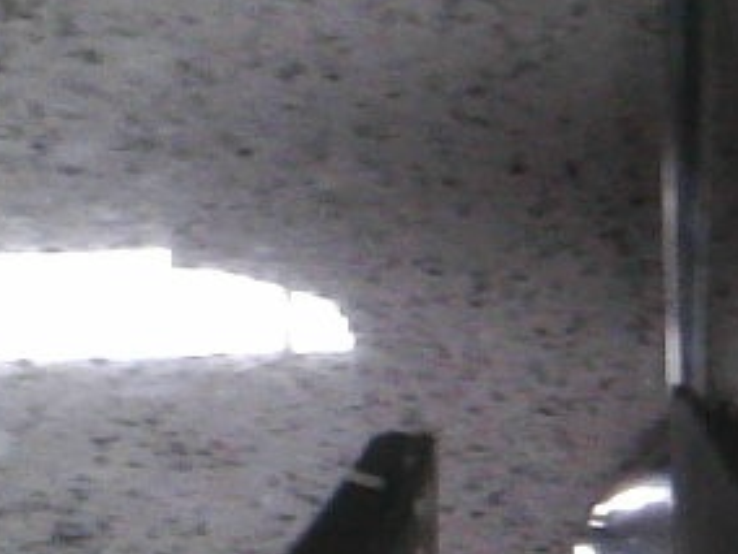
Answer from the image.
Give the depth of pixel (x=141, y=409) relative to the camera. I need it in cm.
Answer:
21.6cm
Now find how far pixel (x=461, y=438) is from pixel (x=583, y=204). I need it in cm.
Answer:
4.4cm
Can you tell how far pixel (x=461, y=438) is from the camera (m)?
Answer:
0.214m
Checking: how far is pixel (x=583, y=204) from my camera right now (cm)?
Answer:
20.5cm
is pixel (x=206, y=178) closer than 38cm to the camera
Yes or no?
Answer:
Yes
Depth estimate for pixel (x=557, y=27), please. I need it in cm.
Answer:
19.9cm
